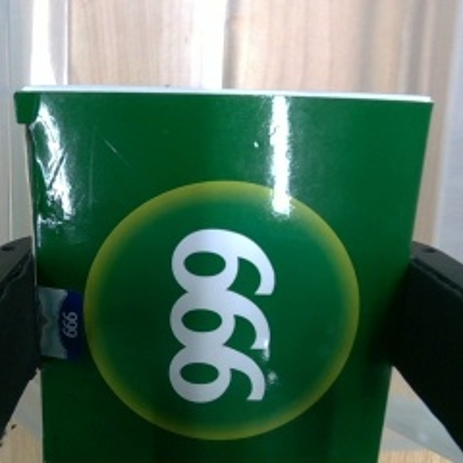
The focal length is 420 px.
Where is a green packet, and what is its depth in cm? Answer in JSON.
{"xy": [222, 201], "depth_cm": 7.9}
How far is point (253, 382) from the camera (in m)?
0.087
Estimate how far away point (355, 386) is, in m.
0.088
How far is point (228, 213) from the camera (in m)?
0.080
